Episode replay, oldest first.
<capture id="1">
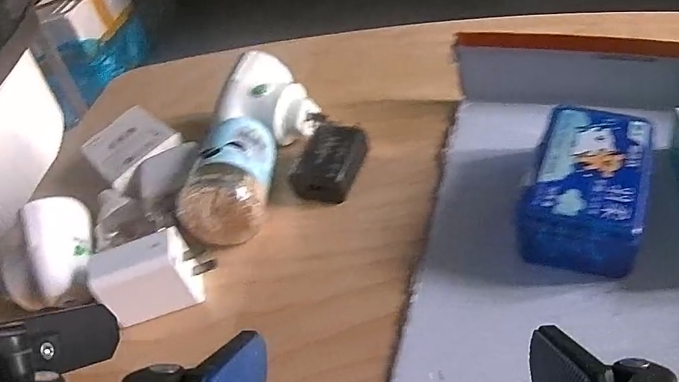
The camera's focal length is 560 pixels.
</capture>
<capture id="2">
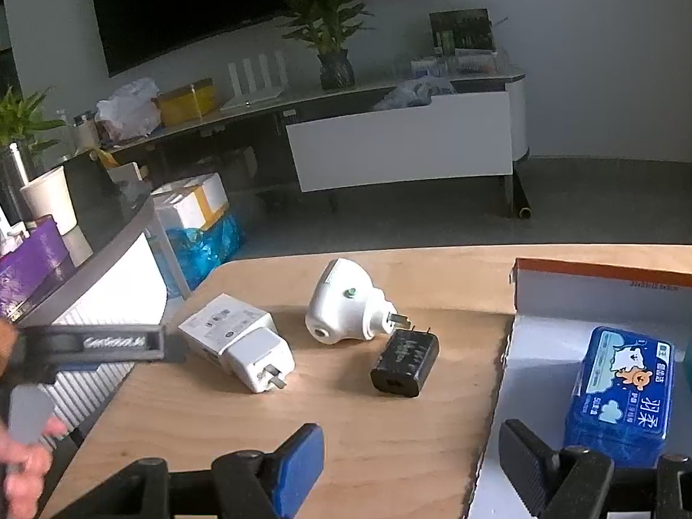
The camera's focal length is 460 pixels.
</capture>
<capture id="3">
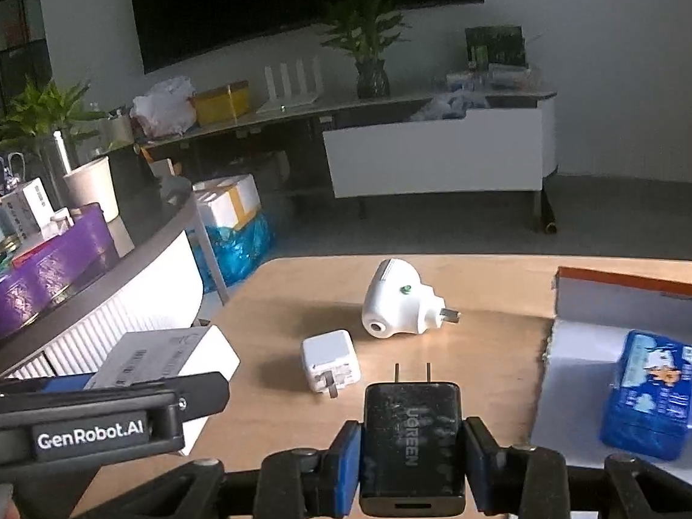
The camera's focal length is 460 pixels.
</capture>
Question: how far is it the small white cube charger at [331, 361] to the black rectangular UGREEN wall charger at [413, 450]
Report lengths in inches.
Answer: 8.2 in

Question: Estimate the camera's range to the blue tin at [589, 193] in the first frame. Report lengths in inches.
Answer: 9.1 in

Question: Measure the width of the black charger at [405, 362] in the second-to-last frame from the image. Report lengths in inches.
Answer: 1.4 in

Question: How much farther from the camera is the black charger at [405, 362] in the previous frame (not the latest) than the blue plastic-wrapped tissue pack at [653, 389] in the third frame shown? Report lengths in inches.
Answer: 1.7 in

